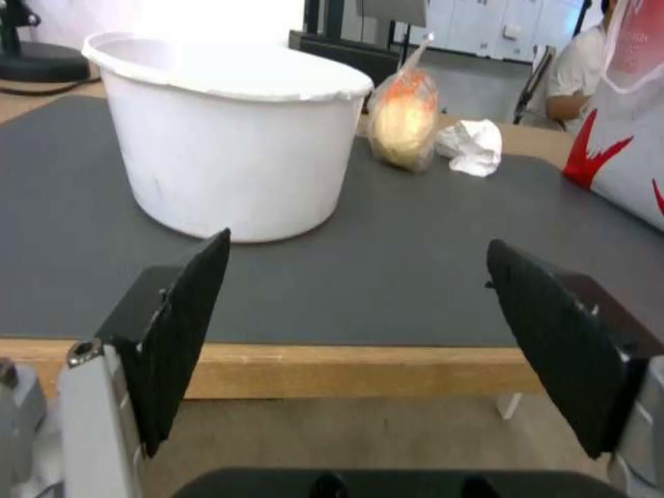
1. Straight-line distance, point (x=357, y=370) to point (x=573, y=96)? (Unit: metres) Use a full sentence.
Taking depth into account, point (x=357, y=370) and point (x=573, y=96) are 2.075m apart.
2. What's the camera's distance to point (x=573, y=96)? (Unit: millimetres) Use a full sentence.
The depth of point (x=573, y=96) is 1715mm.
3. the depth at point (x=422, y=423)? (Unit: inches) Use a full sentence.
Point (x=422, y=423) has a depth from the camera of 47.2in.
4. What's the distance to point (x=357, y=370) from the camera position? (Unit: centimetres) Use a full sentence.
Seen from the camera, point (x=357, y=370) lies at a depth of 17.8cm.
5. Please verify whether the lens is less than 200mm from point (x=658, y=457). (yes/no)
yes
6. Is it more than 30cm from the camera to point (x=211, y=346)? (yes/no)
no
